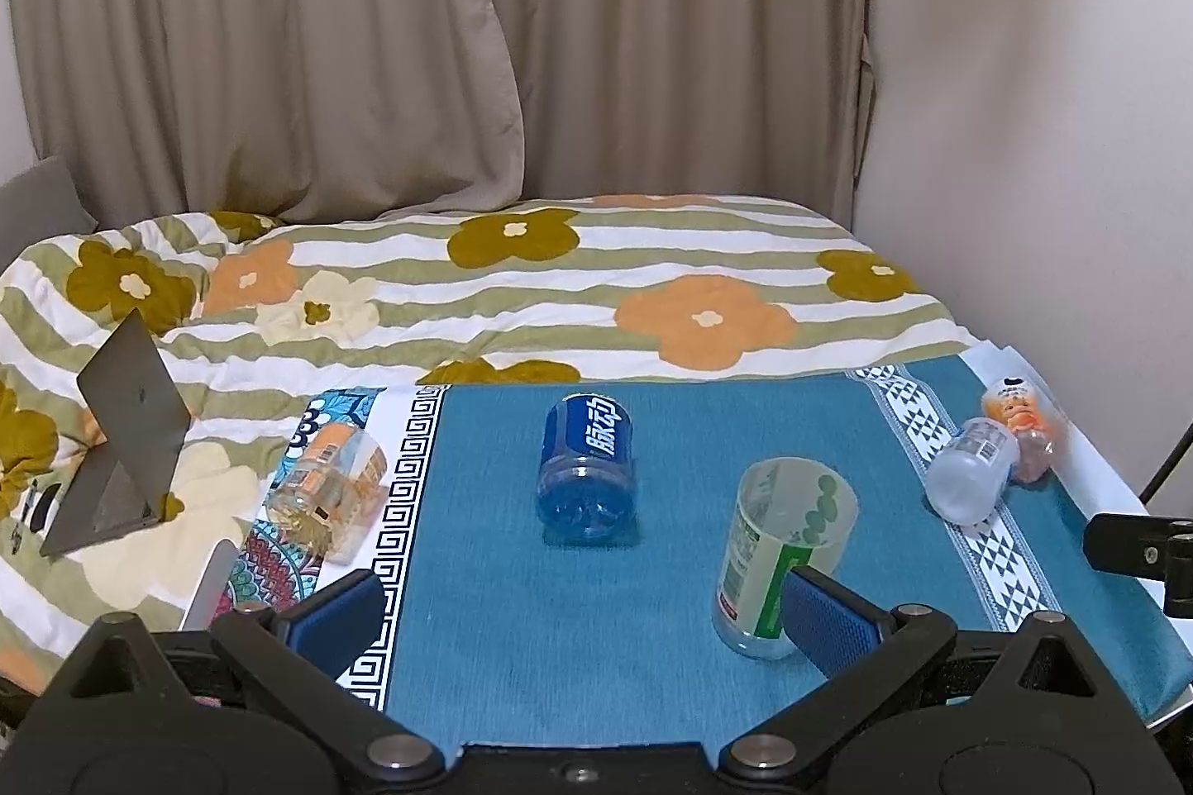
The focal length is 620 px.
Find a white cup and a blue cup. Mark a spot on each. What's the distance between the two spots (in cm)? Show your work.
White cup: pixel (970, 471), depth ≈ 37.2 cm
Blue cup: pixel (585, 467), depth ≈ 37.6 cm
Difference in the image plane ≈ 27.1 cm
Depth difference = 37.6 − 37.2 = 0.4 cm
Total distance = √(difference in the image plane² + depth difference²) = √(27.1² + 0.4²) = 27.1 cm
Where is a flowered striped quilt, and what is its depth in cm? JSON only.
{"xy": [511, 290], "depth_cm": 104.8}
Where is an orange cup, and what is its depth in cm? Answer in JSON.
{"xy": [1023, 426], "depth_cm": 40.6}
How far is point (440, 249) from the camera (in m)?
1.17
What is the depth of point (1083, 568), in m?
0.35
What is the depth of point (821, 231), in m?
1.26
